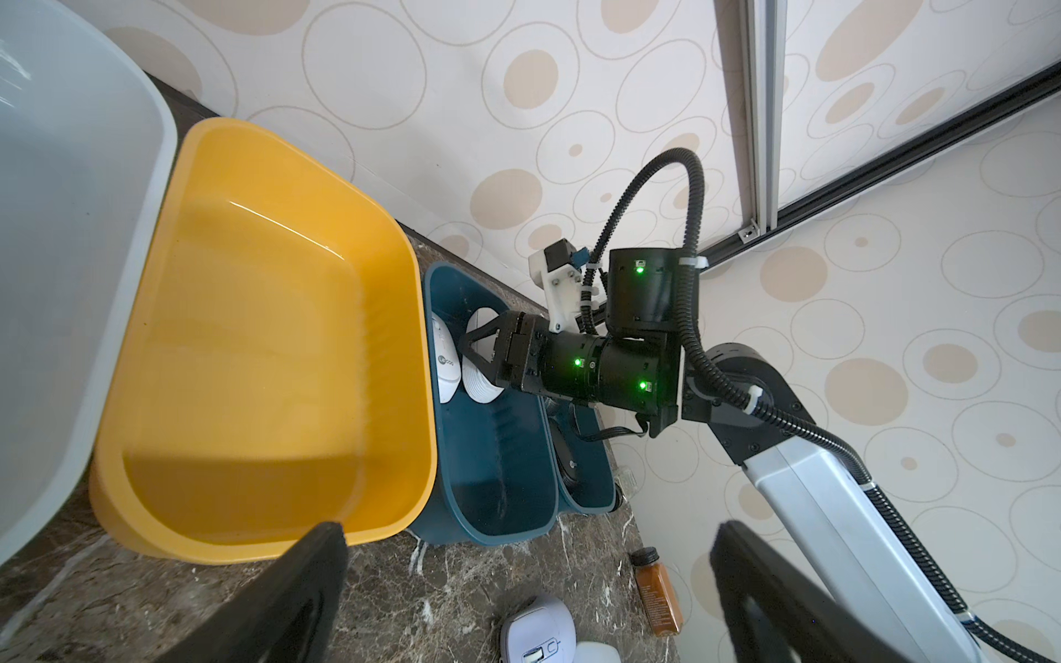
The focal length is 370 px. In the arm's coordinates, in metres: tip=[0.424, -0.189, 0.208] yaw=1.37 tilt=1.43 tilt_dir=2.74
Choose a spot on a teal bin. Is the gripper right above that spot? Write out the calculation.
Teal bin: at (499, 516)
Going straight down, the gripper lands at: (179, 648)
Gap right in the image: about 0.212 m
Gap up in the image: about 0.132 m
Image right, in the arm's axes = (cos(yaw), sin(yaw)) = (cos(1.37), sin(1.37)) = (0.199, 0.980)
Image up, in the arm's axes = (-sin(yaw), cos(yaw)) = (-0.980, 0.199)
Move = gap right * image right + gap up * image up = 0.212 * (0.199, 0.980) + 0.132 * (-0.980, 0.199) = (-0.087, 0.234) m
New position = tip + move = (0.424, -0.189) + (-0.087, 0.234) = (0.337, 0.045) m
Distance to move = sqrt((-0.087)^2 + 0.234^2) = 0.250 m
Lined up (within 0.02 m)? 0.250 >= 0.02, so no
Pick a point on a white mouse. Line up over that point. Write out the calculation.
White mouse: at (479, 393)
Going straight down, the gripper lands at: (179, 648)
Gap right in the image: about 0.139 m
Gap up in the image: about 0.221 m
Image right, in the arm's axes = (cos(yaw), sin(yaw)) = (cos(1.37), sin(1.37)) = (0.199, 0.980)
Image up, in the arm's axes = (-sin(yaw), cos(yaw)) = (-0.980, 0.199)
Move = gap right * image right + gap up * image up = 0.139 * (0.199, 0.980) + 0.221 * (-0.980, 0.199) = (-0.189, 0.180) m
New position = tip + move = (0.424, -0.189) + (-0.189, 0.180) = (0.235, -0.009) m
Distance to move = sqrt((-0.189)^2 + 0.180^2) = 0.261 m
Lined up before the move (within 0.02 m)? 0.261 >= 0.02, so no
